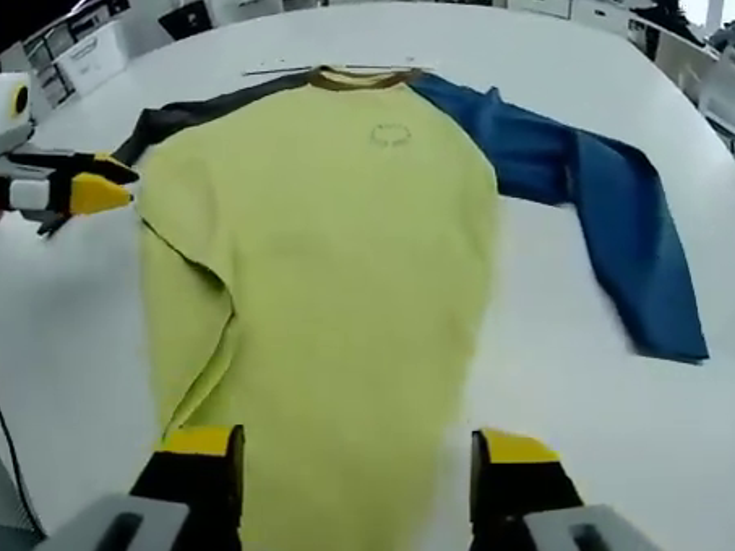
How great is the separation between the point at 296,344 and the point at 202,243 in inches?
4.27

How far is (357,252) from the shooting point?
193 millimetres

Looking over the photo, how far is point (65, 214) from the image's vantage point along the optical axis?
162 millimetres

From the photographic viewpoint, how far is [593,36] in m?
0.510

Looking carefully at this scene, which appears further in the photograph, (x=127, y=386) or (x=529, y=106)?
(x=529, y=106)

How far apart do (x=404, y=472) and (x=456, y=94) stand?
0.324m

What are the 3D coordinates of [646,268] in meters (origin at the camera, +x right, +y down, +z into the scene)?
(0.173, -0.004, 0.160)

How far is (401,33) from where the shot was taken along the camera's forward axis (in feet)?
1.596

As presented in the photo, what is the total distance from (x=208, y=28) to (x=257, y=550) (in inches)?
114.46

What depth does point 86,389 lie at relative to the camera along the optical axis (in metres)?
0.153

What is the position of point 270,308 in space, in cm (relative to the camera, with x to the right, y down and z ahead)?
(-5.2, 1.8, 17.6)

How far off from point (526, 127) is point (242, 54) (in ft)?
1.856

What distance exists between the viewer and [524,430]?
12.6cm

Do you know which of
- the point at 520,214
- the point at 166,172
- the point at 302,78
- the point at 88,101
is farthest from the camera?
the point at 88,101

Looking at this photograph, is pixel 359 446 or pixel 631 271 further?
pixel 631 271

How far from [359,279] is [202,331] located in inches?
3.63

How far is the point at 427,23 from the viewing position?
0.530 m

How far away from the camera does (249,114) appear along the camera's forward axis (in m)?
0.333

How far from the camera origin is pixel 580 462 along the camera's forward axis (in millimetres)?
112

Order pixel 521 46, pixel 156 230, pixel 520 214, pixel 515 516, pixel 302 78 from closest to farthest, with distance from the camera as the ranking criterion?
pixel 515 516 < pixel 520 214 < pixel 156 230 < pixel 302 78 < pixel 521 46

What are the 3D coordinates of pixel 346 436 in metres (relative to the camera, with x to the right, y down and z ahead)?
(-0.008, 0.068, 0.133)

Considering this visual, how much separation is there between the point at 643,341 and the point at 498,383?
0.091 m
